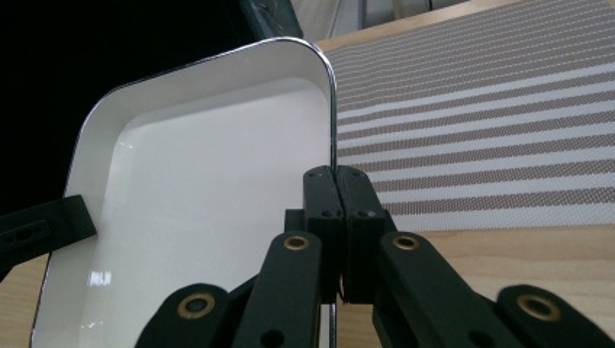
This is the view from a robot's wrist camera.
I'd like the distance from the camera to the tray located at (216, 180). [mm]
Answer:
165 millimeters.
Please identify which of the spot at pixel (446, 48) and the spot at pixel (499, 234) is nearest the camera.
Answer:
The spot at pixel (499, 234).
Estimate the distance between the camera and the spot at pixel (229, 106). [mm]
Answer:
179 millimeters.
How far is the spot at pixel (122, 183) from where the picture was taken in mm?
Answer:
180 millimeters.
distance from camera to the spot at pixel (266, 15) in mm?
Answer:
1798 millimeters.
